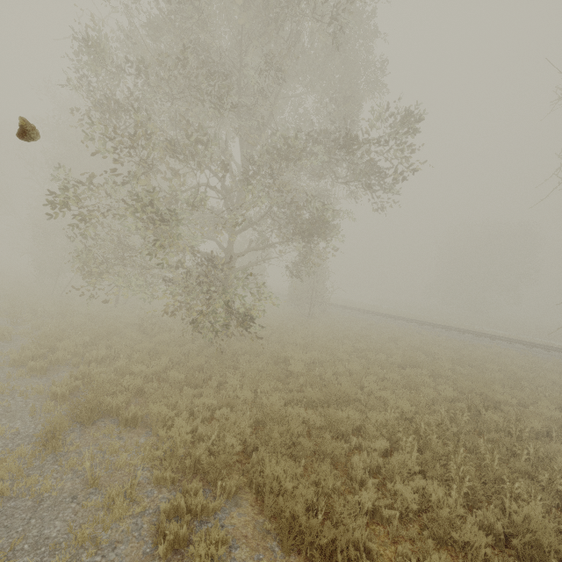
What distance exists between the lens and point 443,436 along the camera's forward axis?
21.7 ft

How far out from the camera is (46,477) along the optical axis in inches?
172

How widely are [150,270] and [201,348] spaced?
15.1 feet

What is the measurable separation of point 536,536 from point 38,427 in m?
8.59

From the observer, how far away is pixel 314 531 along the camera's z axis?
3.72m

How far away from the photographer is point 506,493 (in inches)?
196

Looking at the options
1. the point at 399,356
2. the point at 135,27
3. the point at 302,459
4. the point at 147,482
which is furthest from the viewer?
the point at 399,356

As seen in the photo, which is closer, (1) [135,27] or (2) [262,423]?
(2) [262,423]

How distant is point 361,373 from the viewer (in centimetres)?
1027

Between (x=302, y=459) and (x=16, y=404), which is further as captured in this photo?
(x=16, y=404)

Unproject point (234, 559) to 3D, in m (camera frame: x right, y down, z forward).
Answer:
(-0.58, 3.49, 3.52)

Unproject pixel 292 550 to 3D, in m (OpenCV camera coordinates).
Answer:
(0.16, 3.67, 3.84)

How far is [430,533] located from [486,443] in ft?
13.4

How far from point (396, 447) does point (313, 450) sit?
2.04m

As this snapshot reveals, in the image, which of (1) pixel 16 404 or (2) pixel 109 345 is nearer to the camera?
(1) pixel 16 404

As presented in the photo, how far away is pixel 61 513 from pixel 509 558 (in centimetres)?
637

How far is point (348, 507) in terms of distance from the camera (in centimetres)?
433

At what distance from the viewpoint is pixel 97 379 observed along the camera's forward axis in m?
6.57

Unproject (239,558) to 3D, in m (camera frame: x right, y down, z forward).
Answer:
(-0.53, 3.50, 3.54)

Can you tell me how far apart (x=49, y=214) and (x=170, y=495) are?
21.4 ft

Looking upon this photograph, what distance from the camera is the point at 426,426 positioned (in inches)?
258

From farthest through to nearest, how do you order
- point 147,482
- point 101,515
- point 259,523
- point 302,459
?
point 302,459
point 147,482
point 259,523
point 101,515
